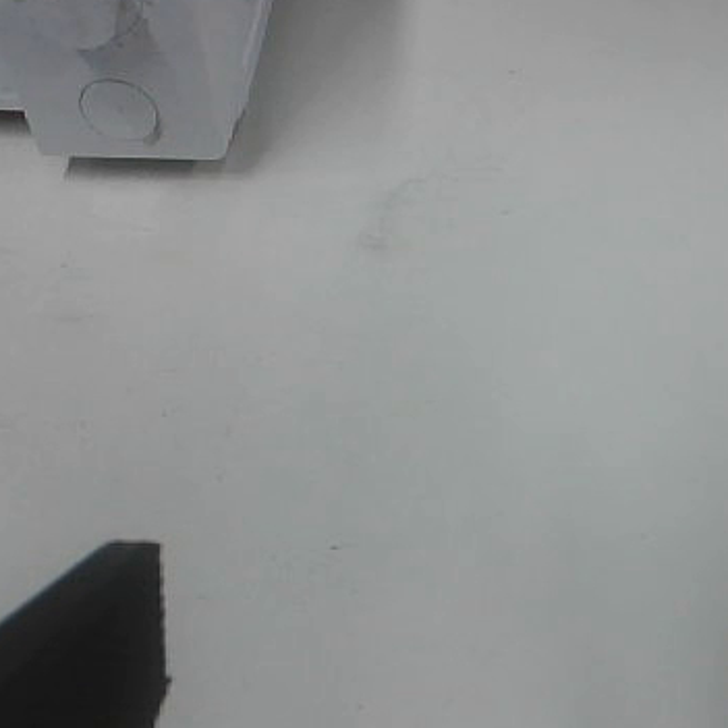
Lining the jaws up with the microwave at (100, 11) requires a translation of 14.1 centimeters to the left and 4.7 centimeters up.
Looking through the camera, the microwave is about 43.4 centimeters away.
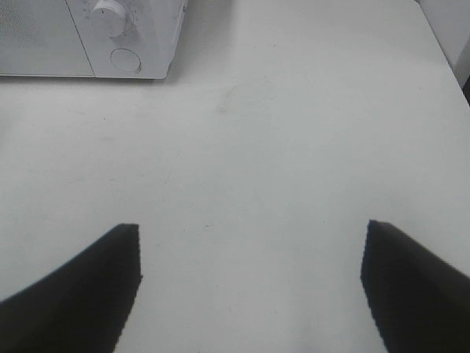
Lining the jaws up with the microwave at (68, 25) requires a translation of 20.3 centimeters to the left and 4.2 centimeters up.
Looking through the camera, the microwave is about 45.8 centimeters away.
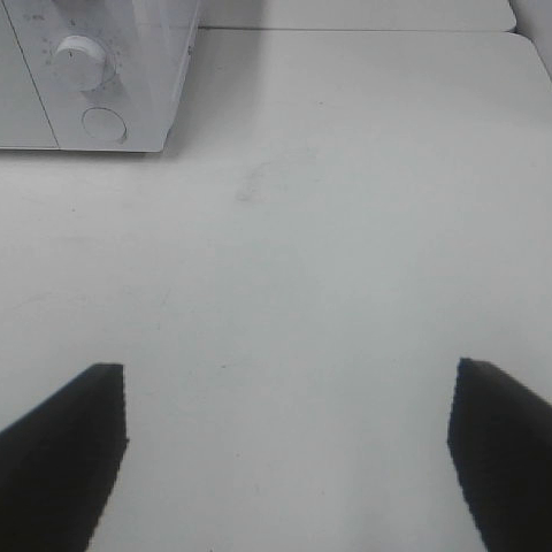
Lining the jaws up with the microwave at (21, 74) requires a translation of 20.3 centimeters to the left and 4.2 centimeters up.
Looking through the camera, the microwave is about 45.8 centimeters away.
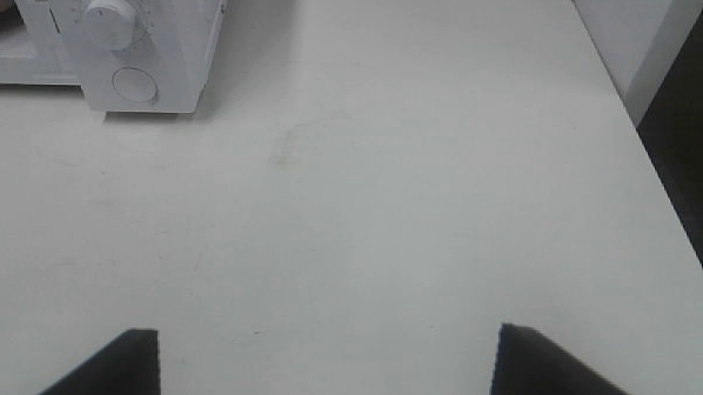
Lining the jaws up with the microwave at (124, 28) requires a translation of 14.1 centimeters to the left and 4.7 centimeters up.
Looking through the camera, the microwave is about 43.4 centimeters away.
